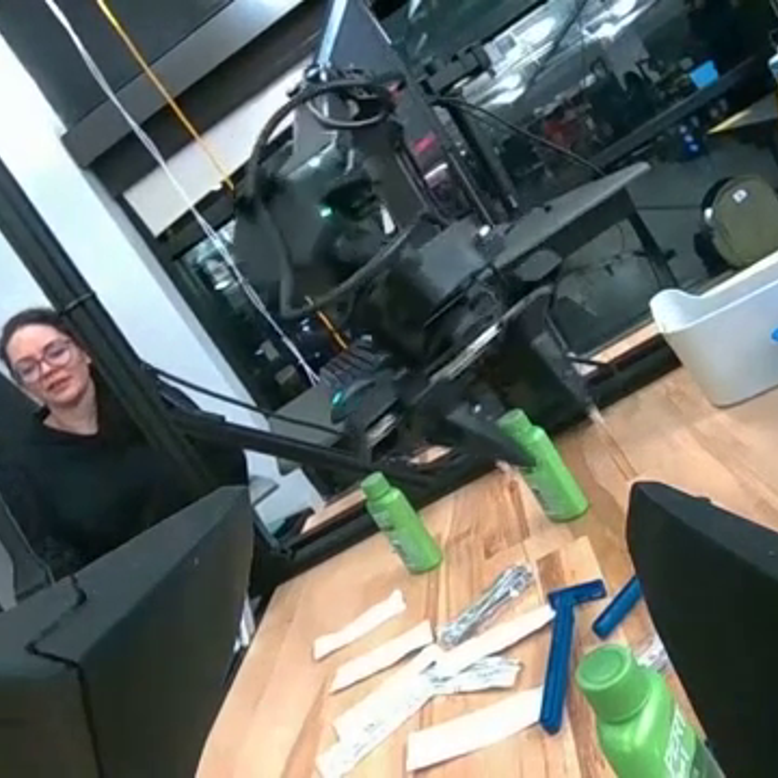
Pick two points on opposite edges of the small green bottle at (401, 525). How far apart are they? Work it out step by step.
Physical size ≈ 10.2 cm
Endpoints: (367, 477), (432, 569)
Size in the image = sqrt((432 - 367)^2 + (569 - 477)^2) = 113 px
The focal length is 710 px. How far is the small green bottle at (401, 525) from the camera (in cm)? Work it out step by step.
Distance = focal length * physical size / size in the image = 710 * 10.2 / 113 = 64.1 cm
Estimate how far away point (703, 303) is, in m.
0.675
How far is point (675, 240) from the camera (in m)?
3.627
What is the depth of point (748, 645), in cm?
7.8
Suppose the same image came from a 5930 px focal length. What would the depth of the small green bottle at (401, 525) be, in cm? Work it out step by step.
Distance = focal length * physical size / size in the image = 5930 * 10.2 / 113 = 535.3 cm
